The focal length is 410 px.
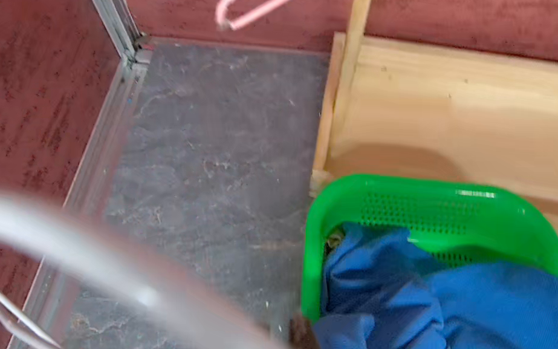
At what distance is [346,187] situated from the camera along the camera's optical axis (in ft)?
1.54

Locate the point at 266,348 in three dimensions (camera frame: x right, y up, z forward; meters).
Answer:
(-0.002, -0.031, 0.086)

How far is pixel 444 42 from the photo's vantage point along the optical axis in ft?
2.06

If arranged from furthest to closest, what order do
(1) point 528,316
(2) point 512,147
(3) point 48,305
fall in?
(2) point 512,147 > (3) point 48,305 > (1) point 528,316

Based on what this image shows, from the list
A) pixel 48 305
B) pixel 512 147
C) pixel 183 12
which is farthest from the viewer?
pixel 183 12

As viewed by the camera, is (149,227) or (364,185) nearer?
(364,185)

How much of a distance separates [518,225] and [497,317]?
0.10 m

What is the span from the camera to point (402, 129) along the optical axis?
600 millimetres

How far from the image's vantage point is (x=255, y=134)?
23.85 inches

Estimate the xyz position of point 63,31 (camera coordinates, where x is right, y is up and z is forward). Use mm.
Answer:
(-301, 188, 547)

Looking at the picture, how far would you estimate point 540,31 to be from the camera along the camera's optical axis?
0.58 meters

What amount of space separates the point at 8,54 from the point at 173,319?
1.657 feet

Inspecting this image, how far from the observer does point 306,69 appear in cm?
65.0

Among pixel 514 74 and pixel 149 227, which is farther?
pixel 514 74

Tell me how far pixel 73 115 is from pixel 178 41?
204 millimetres

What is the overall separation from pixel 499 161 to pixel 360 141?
194 mm

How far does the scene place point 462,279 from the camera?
0.47m

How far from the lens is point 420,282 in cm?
42.3

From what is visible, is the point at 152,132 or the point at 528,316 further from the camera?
the point at 152,132

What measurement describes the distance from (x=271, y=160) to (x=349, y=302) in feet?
0.71

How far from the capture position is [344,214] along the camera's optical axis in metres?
0.50

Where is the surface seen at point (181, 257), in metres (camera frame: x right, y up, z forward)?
(-0.124, -0.095, 0.540)

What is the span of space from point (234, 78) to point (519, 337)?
0.48 meters
